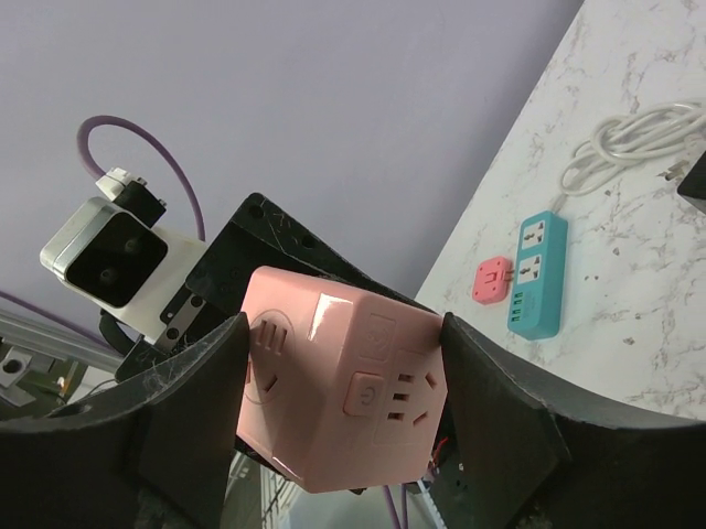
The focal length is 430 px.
For the teal power strip to stay on its side of the gripper but get farther away, must it move left or right in the camera's view? right
If the items were listed from top to bottom as they appear in the image, would the small pink adapter at (344, 397) come after the black cube adapter at (692, 187)? yes
Claim one: the black cube adapter at (692, 187) sits left of the small pink adapter at (344, 397). Claim two: the black cube adapter at (692, 187) sits right of the small pink adapter at (344, 397). Which claim is false, the first claim or the second claim? the first claim
With pixel x growing to the right, is the x of the black cube adapter at (692, 187) minus the x of the teal power strip negative or positive? positive
If the two were slid sideways, each keeping its distance from the camera, until they overlapped in the picture, which of the small pink adapter at (344, 397) or the teal power strip would be on top? the small pink adapter
If this photo were rotated 180 degrees, which would then sit nearer the top edge, the black cube adapter at (692, 187) or the teal power strip? the teal power strip
